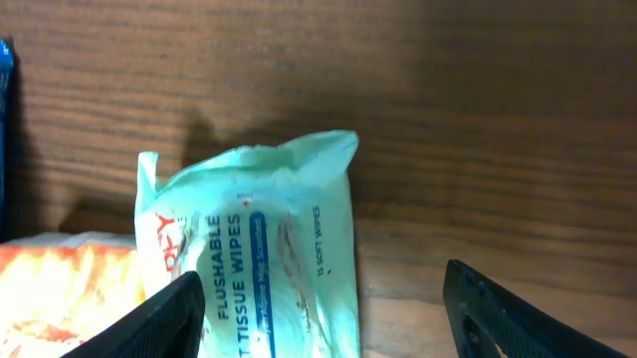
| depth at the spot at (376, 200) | 13 centimeters. |
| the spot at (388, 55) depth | 13 centimeters. |
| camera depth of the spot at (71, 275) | 11 centimeters. |
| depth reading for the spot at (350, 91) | 13 centimeters. |
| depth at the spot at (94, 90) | 13 centimeters. |
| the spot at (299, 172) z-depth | 10 centimeters. |
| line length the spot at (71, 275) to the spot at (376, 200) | 11 centimeters. |
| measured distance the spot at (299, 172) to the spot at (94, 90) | 10 centimeters. |
